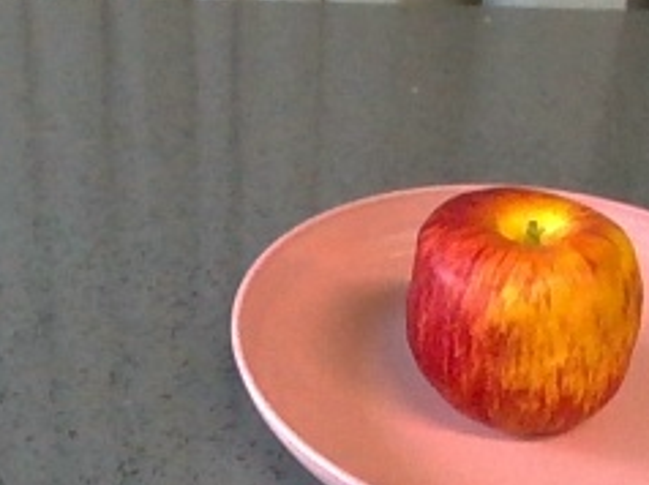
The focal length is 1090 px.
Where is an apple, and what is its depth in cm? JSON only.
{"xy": [527, 292], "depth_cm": 29.6}
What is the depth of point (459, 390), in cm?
31.6
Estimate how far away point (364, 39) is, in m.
0.667
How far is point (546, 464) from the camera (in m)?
0.322
